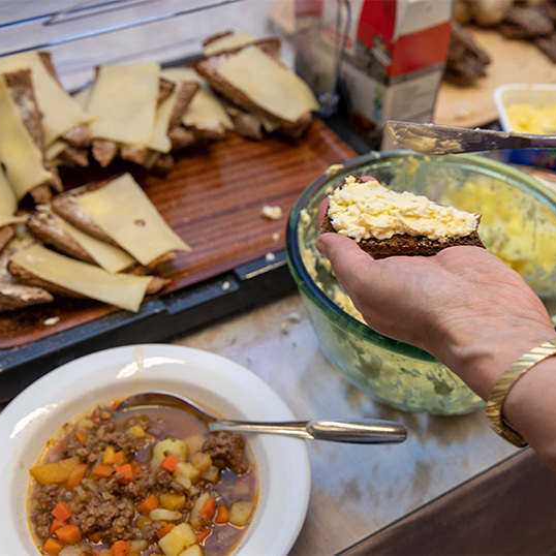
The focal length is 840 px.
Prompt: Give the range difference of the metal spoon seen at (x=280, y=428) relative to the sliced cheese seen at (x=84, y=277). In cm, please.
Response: Looks like -9.9 cm.

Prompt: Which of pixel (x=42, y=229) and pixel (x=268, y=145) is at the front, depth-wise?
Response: Looks like pixel (x=42, y=229).

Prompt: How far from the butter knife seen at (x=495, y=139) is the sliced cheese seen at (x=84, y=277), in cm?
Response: Close to 30.7 cm.

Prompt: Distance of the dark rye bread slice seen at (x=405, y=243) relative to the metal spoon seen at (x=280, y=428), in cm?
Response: Looks like 13.5 cm.

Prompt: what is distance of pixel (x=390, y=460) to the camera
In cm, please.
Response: It's 57.3 cm away.

